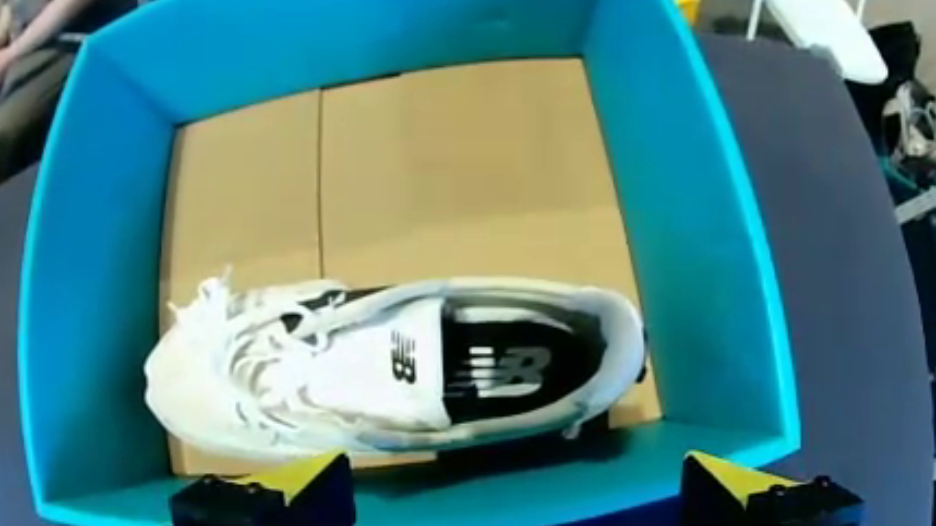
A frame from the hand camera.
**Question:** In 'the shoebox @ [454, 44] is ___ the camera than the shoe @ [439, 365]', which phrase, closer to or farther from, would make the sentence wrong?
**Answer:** closer to

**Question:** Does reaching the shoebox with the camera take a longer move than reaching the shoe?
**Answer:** yes

